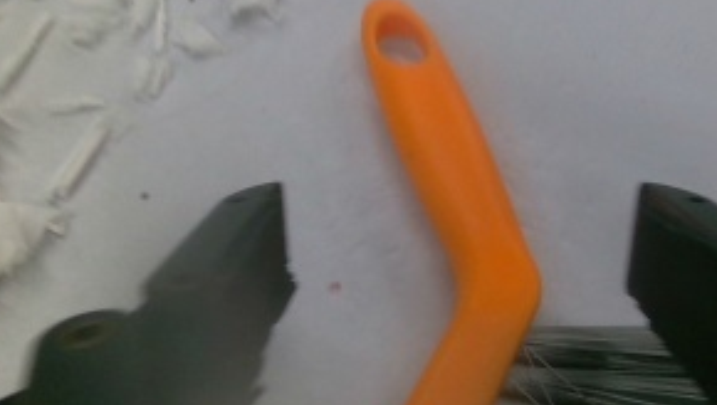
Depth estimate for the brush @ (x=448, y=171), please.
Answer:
Looks like 14.1 cm.
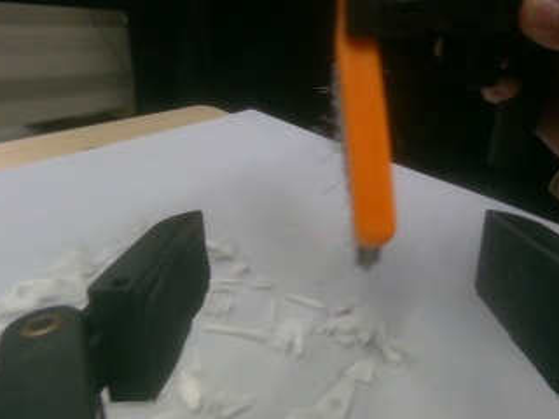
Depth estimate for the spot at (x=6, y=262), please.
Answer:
Looks like 26.2 cm.
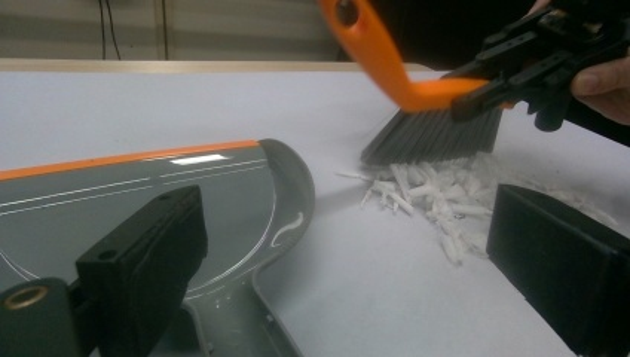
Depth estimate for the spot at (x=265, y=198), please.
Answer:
Looks like 22.7 cm.
